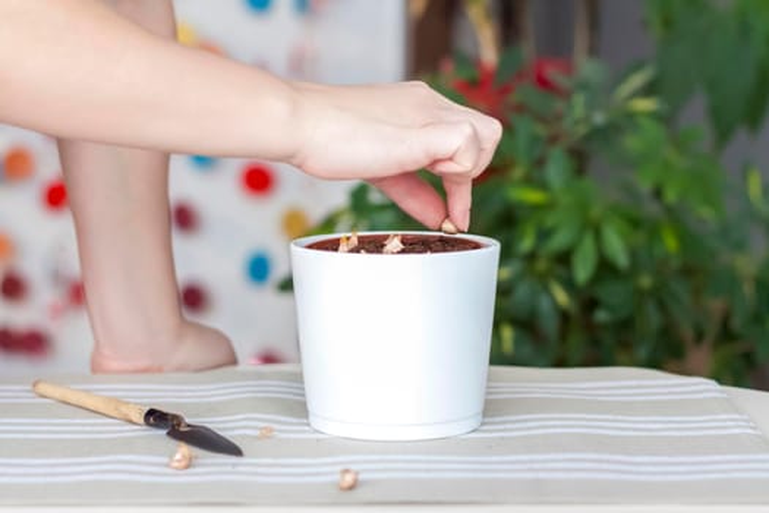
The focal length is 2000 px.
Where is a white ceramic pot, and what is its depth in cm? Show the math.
Location: (394, 339)
Edges: (299, 340), (489, 337)
Apparent size = √((489 - 299)² + (340 - 337)²) = 190 px
Physical size ≈ 13.4 cm
Distance = focal length × physical size / apparent size = 2000 × 13.4 / 190 = 141.1 cm
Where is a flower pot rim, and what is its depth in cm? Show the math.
Location: (447, 254)
Edges: (290, 244), (500, 245)
Apparent size = √((500 - 290)² + (245 - 244)²) = 210 px
Physical size ≈ 15.2 cm
Distance = focal length × physical size / apparent size = 2000 × 15.2 / 210 = 144.8 cm
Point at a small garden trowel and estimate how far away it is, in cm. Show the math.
Location: (141, 416)
Edges: (32, 383), (242, 452)
Apparent size = √((242 - 32)² + (452 - 383)²) = 221 px
Physical size ≈ 15.8 cm
Distance = focal length × physical size / apparent size = 2000 × 15.8 / 221 = 143.0 cm
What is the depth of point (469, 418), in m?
1.430
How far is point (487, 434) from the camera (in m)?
1.422
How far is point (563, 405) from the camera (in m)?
1.501
